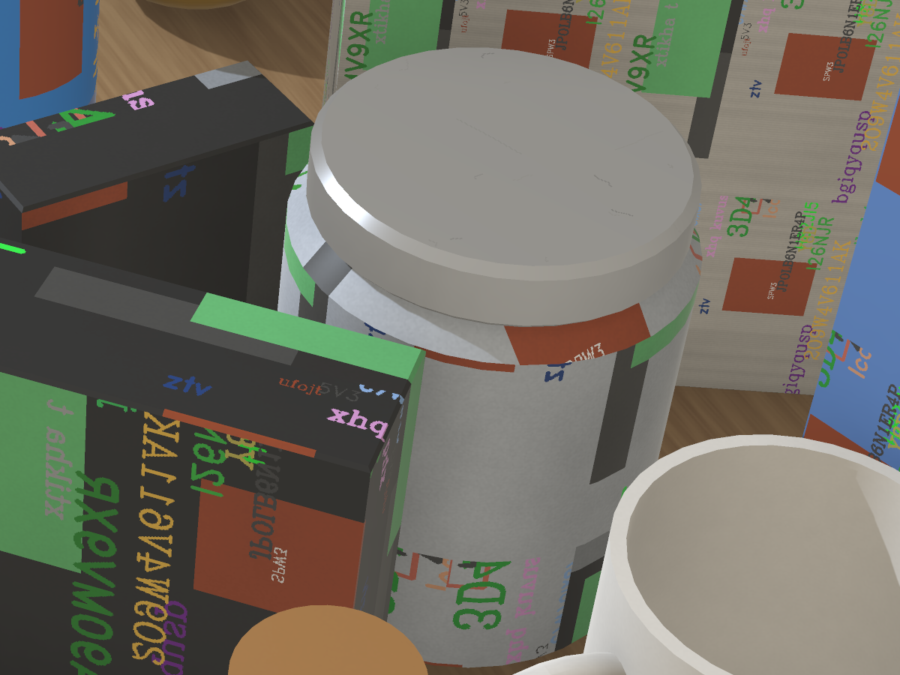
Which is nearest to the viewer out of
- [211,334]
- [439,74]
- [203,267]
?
[211,334]

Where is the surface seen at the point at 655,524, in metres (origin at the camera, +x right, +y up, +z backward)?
(0.038, -0.035, -0.456)

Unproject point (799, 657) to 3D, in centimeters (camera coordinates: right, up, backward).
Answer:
(7.0, -6.4, -48.9)

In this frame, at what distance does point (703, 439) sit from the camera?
601mm

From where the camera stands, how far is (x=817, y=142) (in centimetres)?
56.9

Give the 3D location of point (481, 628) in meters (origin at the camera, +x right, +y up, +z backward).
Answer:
(0.007, -0.062, -0.518)

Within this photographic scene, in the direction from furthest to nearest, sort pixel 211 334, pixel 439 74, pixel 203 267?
pixel 203 267 > pixel 439 74 > pixel 211 334

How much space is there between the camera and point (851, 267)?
45.2 centimetres

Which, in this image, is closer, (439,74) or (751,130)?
(439,74)

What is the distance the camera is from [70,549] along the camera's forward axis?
473mm

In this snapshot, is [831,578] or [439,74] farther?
[439,74]

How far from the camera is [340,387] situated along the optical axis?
456 mm

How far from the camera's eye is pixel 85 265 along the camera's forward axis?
475 mm

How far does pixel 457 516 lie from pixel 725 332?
13.2 centimetres

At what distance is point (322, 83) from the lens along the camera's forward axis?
703mm

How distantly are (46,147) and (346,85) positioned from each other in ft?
0.228

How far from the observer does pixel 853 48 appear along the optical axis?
553 mm

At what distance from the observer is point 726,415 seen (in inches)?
23.99

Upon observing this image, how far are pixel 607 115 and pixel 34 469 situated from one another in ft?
0.454

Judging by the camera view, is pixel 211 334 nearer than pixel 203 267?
Yes

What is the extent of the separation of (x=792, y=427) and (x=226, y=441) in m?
0.207

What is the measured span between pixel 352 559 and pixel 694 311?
0.564ft

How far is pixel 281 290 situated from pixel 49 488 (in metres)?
0.070
